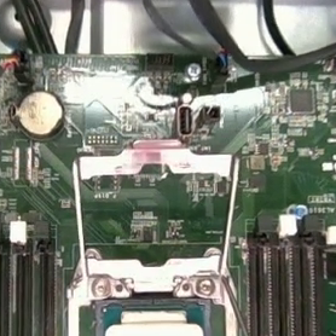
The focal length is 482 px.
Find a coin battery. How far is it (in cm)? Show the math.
Pixel: (40, 115)
Endpoints: (26, 95), (54, 137)
Span in pixels = √((54 − 26)² + (137 − 95)²) = 50 px
Real span ≈ 2.3 cm
Depth = focal length × real span ÷ span in pixels = 482 × 2.3 ÷ 50 = 22.2 cm
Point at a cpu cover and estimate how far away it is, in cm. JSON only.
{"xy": [152, 162], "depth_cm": 22.2}
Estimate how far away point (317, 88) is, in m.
0.229
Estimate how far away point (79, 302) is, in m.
0.214
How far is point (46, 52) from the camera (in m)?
0.236
